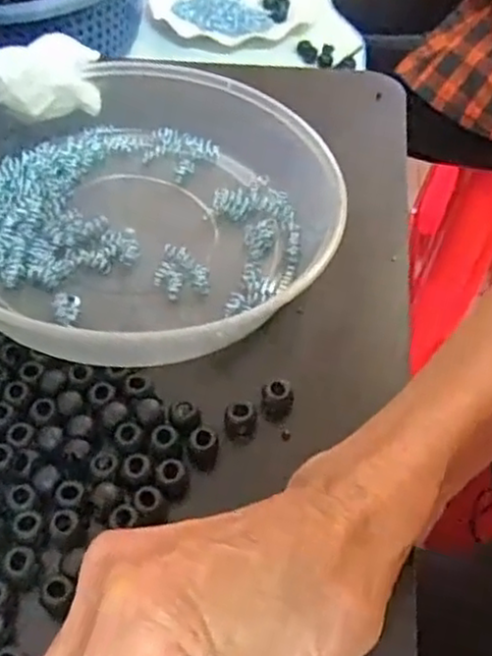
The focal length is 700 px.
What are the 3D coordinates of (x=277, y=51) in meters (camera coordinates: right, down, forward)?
(0.032, -0.285, 0.734)

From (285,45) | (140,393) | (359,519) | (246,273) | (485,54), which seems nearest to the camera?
(359,519)

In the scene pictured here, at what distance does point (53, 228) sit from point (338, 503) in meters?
0.248

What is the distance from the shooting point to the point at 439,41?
85.4cm

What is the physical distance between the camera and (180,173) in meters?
0.436

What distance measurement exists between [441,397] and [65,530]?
16.2 centimetres

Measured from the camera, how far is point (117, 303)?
36.4 cm

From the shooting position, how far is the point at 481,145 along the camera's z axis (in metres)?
0.894

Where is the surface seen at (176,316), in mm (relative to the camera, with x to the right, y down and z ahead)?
(-37, -6, 369)

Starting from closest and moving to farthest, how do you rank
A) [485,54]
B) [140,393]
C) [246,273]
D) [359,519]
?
[359,519], [140,393], [246,273], [485,54]

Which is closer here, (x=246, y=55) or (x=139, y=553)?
(x=139, y=553)

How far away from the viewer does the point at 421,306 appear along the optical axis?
1064 mm

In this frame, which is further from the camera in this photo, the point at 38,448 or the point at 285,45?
the point at 285,45

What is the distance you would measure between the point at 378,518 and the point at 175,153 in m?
0.303

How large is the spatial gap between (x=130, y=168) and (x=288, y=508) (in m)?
0.284

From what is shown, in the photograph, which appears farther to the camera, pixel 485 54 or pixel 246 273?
pixel 485 54

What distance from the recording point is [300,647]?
186 mm

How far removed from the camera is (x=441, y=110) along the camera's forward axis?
0.866 m

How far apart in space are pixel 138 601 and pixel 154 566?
10mm

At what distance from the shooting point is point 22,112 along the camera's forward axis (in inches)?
18.31

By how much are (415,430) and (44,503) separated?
0.162m

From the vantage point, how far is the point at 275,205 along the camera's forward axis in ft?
1.386

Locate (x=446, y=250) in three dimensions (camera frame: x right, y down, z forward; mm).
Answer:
(285, -110, 1029)
